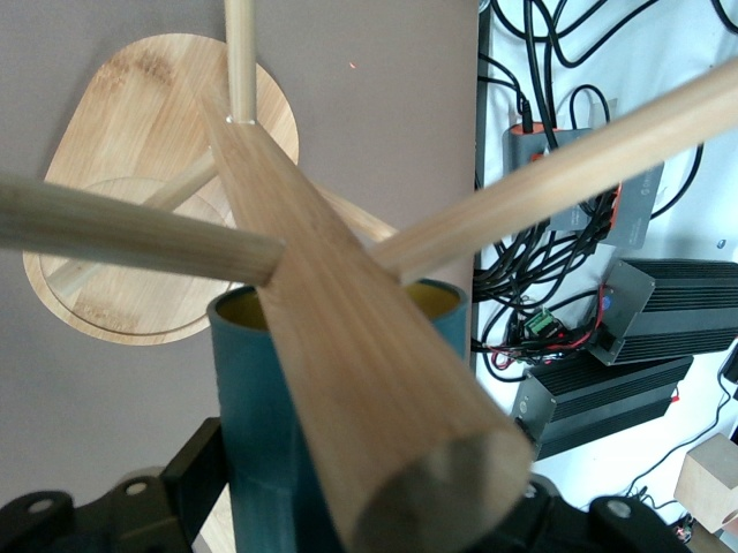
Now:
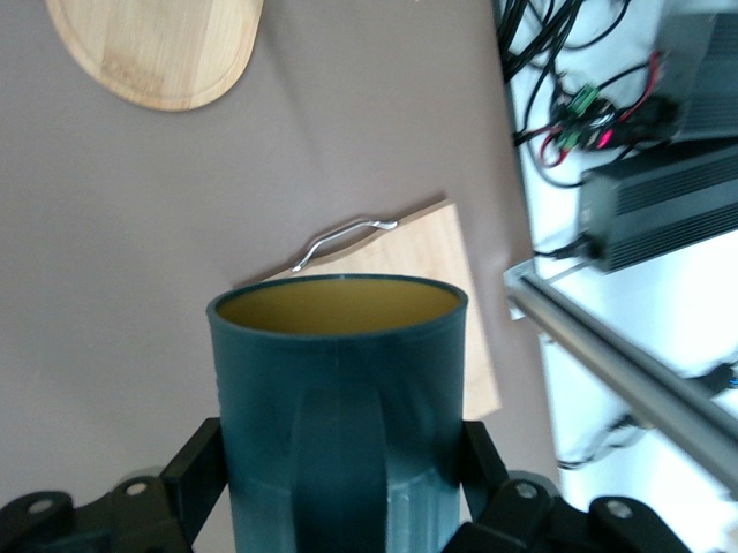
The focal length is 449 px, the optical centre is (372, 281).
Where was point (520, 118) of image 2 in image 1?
[481, 330]
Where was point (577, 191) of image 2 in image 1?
[519, 384]
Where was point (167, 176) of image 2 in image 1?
[125, 393]
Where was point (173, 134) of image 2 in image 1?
[139, 358]
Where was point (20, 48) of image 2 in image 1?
out of view
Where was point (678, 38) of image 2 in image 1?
[623, 284]
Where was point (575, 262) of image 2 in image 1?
hidden
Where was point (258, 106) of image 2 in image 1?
hidden
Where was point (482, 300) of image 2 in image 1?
hidden
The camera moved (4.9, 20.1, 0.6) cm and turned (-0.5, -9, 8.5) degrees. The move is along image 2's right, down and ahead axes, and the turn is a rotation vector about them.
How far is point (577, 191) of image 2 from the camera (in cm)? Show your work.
In image 1: (519, 384)
Lens distortion: small
Without the rotation = (519, 384) rotated by (0.5, 9, -8.5) degrees = (616, 357)
Parallax in y = 357 − 191 = 166 px
Pixels from centre = 357 − 281 = 76 px
Depth = (focal length × move down − pixels from centre × move ahead) ÷ parallax = (449 × 20.1 − 76 × 0.6) ÷ 166 = (9024.9 − 45.6) ÷ 166 = 8979.3 ÷ 166 = 54.1 cm
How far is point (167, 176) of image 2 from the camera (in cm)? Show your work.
In image 1: (125, 393)
Lens distortion: small
Without the rotation = (125, 393) rotated by (0.5, 9, -8.5) degrees = (228, 409)
Parallax in y = 409 − 176 = 233 px
Pixels from centre = 409 − 281 = 128 px
Depth = (focal length × move down − pixels from centre × move ahead) ÷ parallax = (449 × 20.1 − 128 × 0.6) ÷ 233 = (9024.9 − 76.8) ÷ 233 = 8948.1 ÷ 233 = 38.4 cm
